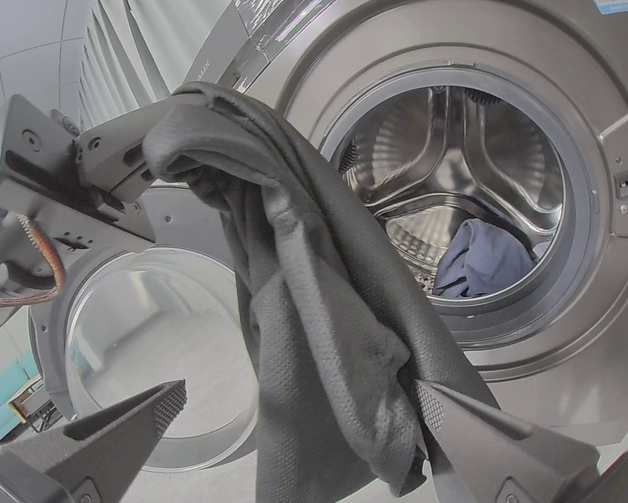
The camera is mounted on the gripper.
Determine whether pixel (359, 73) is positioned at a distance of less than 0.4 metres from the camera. yep
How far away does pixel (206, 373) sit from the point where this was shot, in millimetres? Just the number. 298
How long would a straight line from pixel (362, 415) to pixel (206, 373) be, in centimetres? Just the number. 30.9
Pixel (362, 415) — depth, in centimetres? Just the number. 6.7
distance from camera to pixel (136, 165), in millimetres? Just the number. 89
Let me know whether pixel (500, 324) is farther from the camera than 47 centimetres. nope
